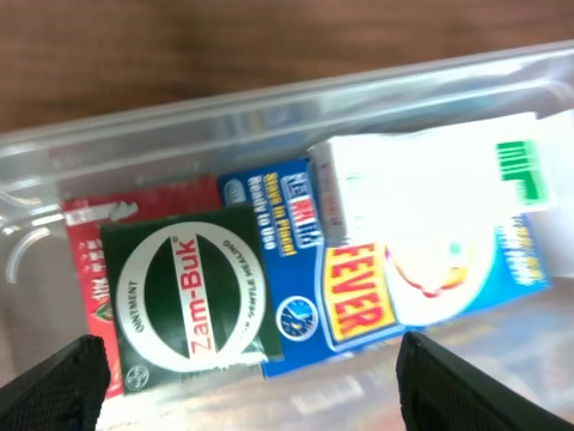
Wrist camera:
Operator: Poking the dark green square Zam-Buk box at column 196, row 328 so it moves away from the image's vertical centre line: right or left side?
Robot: Right
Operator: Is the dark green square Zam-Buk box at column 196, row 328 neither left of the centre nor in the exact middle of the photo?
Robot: No
